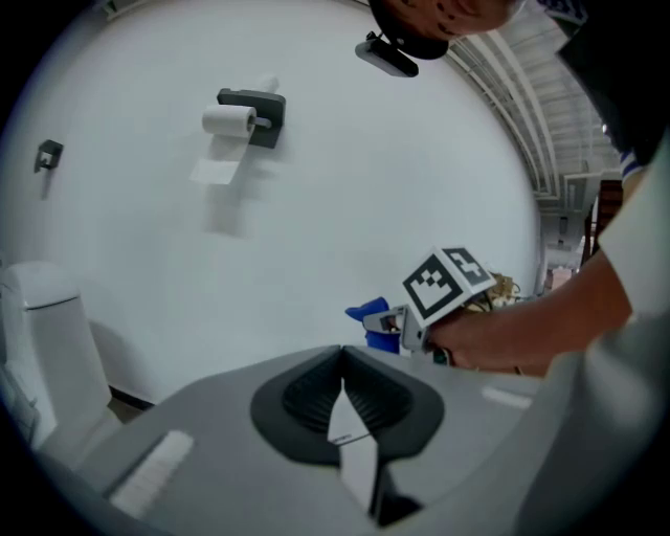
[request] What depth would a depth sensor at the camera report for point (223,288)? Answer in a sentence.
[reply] I'd say 13.9 inches.
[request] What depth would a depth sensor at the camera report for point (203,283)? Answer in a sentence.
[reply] I'd say 13.1 inches.
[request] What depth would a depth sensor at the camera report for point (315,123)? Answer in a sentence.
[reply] I'd say 14.5 inches.
